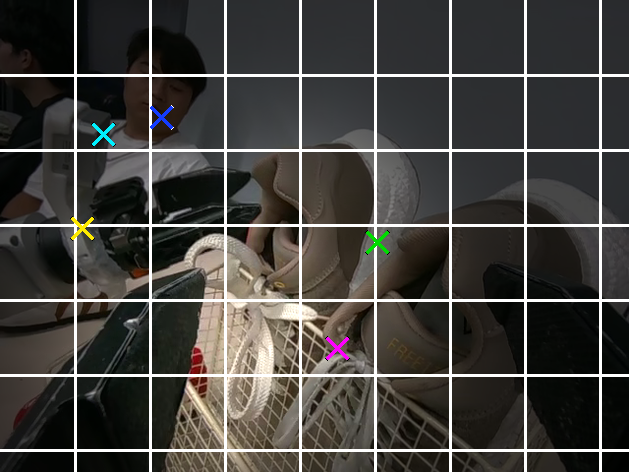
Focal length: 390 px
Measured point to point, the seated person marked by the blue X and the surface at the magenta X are 0.91 m apart.
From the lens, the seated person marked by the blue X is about 0.94 m away.
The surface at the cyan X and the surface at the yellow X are 0.06 m apart.
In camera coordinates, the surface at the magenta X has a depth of 0.21 m.
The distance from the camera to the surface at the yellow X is 0.24 m.
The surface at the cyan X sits 0.23 m from the camera.
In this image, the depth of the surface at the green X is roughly 0.27 m.
